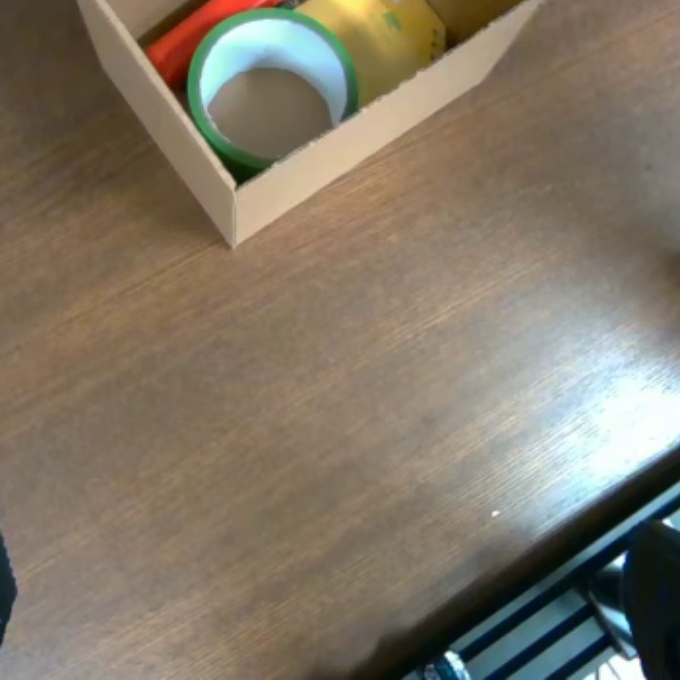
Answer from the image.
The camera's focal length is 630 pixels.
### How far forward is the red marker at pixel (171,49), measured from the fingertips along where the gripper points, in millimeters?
304

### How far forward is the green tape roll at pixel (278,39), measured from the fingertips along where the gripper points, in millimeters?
315

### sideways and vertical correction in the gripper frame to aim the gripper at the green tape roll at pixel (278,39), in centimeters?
left 2.7, up 6.5

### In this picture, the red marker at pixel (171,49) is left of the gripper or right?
left

